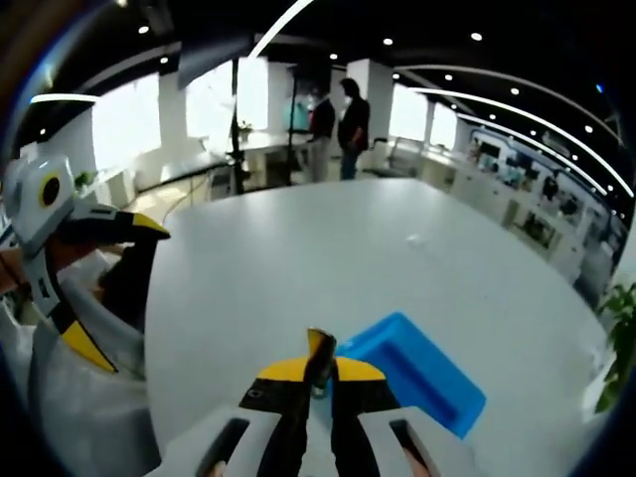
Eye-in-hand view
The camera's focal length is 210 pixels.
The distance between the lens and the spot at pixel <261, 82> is 260 cm.
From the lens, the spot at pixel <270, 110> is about 297 cm away.
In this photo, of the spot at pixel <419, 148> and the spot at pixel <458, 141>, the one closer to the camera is the spot at pixel <419, 148>.
